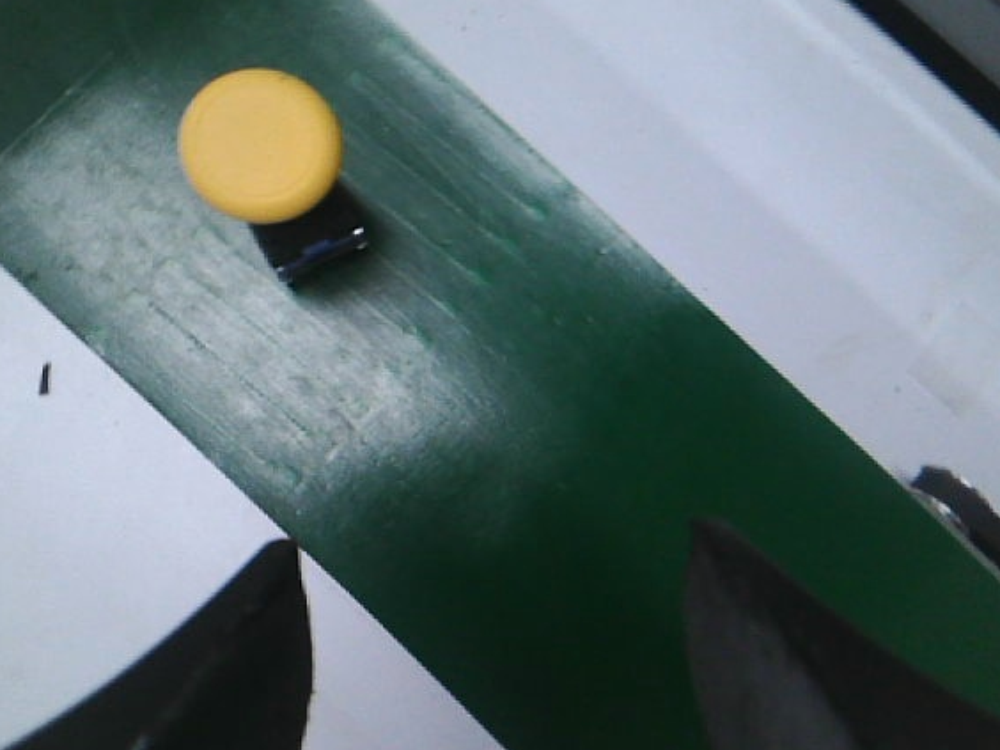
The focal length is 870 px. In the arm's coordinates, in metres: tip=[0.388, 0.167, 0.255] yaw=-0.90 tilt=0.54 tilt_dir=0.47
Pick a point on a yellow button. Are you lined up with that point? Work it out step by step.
Yellow button: pixel (259, 133)
Spot straight below the gripper: (447, 550)
Error right in the image ≈ -0.045 m
Error up in the image ≈ 0.093 m
Image right, in the arm's axes = (cos(yaw), sin(yaw)) = (cos(-0.90), sin(-0.90)) = (0.622, -0.783)
Image up, in the arm's axes = (-sin(yaw), cos(yaw)) = (0.783, 0.622)
Move = error right · image right + error up · image up = -0.045 · (0.622, -0.783) + 0.093 · (0.783, 0.622) = (0.045, 0.093) m
Goal = tip + move = (0.388, 0.167) + (0.045, 0.093) = (0.433, 0.260) m
Length of the move = √(0.045² + 0.093²) = 0.103 m
Lined up (within 0.02 m)? 0.103 ≥ 0.02, so no
